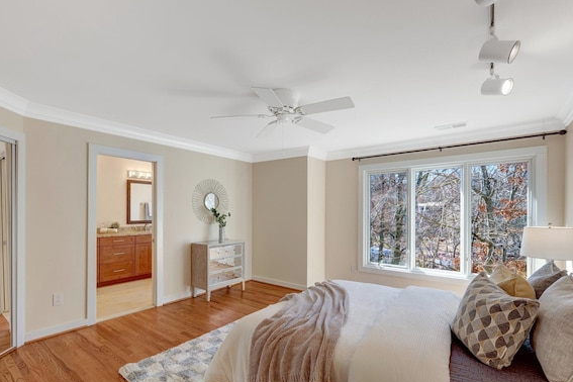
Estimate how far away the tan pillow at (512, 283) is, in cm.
167.0
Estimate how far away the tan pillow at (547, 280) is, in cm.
183.6
